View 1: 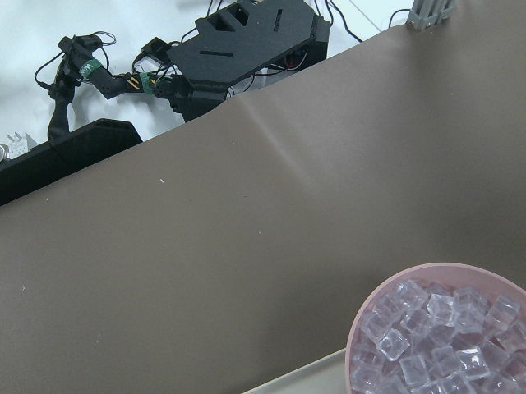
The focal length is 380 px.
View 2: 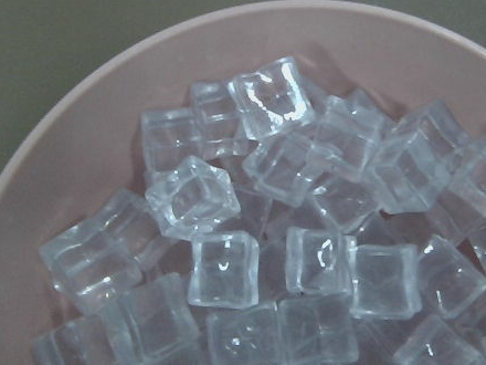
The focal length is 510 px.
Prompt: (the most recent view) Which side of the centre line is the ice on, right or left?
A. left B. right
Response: B.

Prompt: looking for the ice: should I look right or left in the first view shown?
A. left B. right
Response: B.

